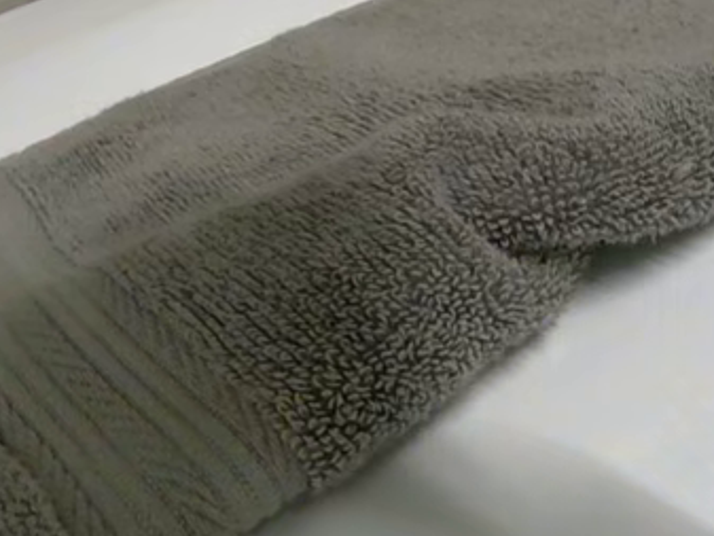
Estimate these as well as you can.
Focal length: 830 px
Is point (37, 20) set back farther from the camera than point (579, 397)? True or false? True
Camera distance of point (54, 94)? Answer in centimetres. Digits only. 41.3
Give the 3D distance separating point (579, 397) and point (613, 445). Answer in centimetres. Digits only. 1.5
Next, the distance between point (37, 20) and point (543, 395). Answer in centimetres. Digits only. 49.7
